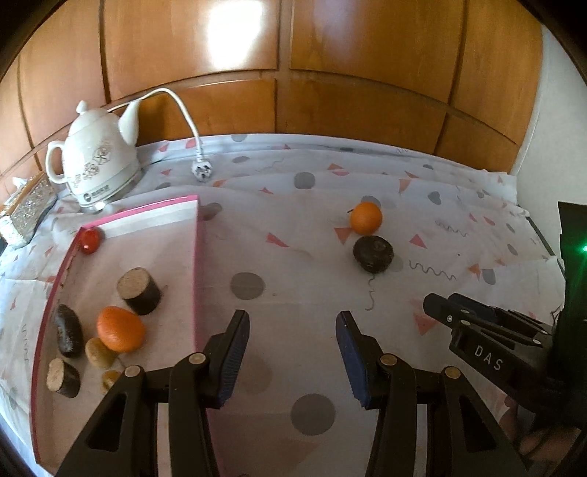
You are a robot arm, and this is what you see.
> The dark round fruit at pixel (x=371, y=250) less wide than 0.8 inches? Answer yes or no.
No.
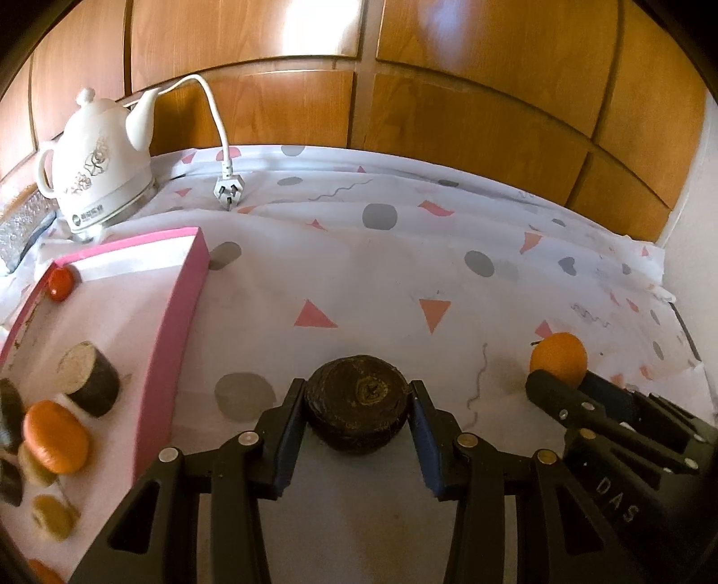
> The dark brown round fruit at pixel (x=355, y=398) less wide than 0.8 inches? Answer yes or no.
No.
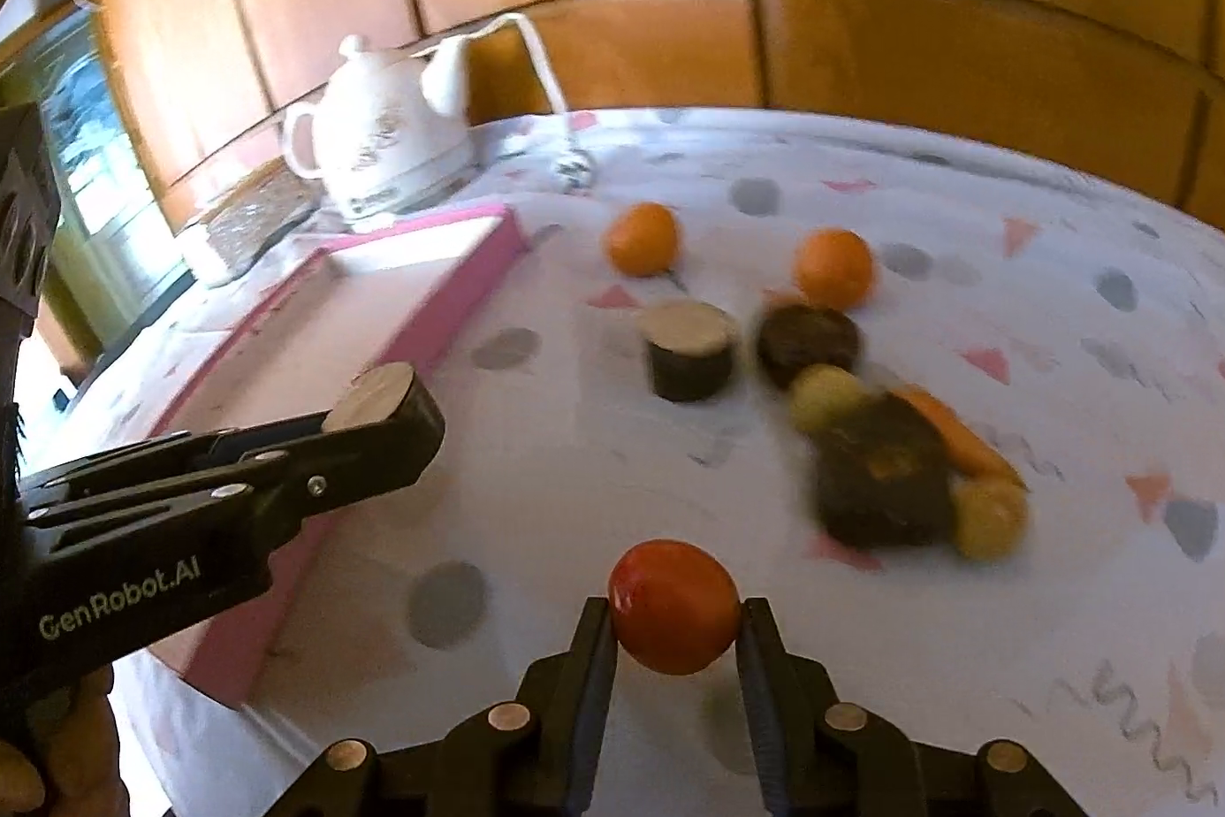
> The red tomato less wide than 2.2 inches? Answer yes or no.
Yes.
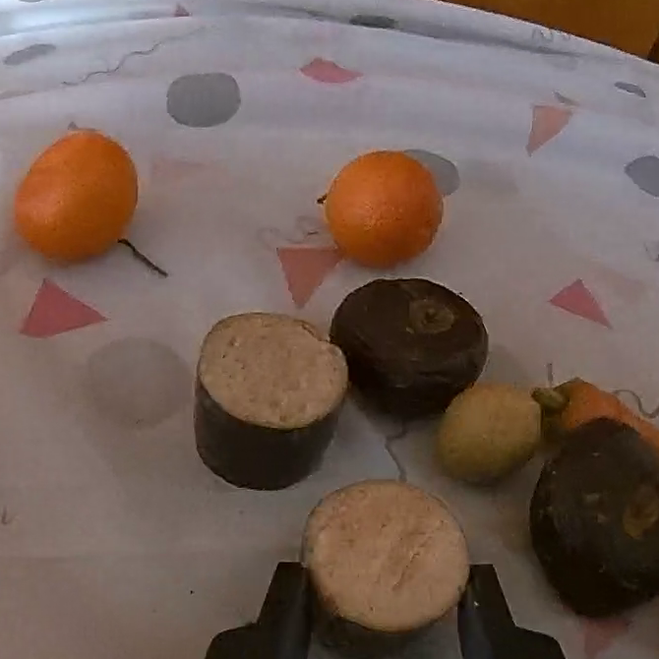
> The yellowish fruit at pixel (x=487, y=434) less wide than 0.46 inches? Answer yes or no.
No.
